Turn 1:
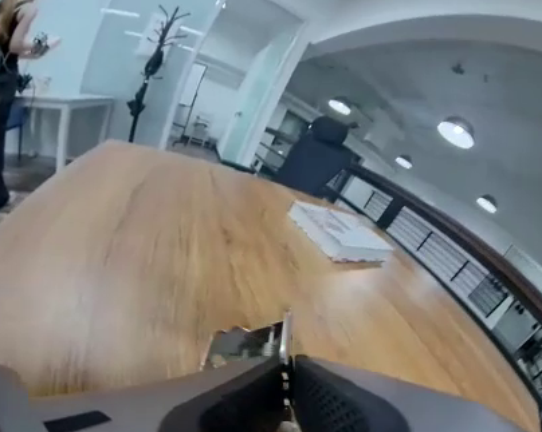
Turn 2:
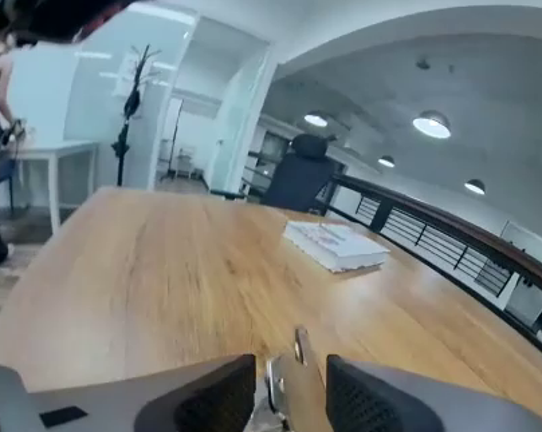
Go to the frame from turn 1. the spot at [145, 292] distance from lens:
15 cm
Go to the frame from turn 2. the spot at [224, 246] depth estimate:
36 cm
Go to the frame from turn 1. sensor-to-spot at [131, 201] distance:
27 cm
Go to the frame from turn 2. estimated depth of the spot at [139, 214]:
39 cm
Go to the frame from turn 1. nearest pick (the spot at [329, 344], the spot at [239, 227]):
the spot at [329, 344]
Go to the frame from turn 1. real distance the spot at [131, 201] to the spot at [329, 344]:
32 cm
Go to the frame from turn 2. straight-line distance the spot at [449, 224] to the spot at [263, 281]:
89 cm
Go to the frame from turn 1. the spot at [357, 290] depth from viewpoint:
30 cm
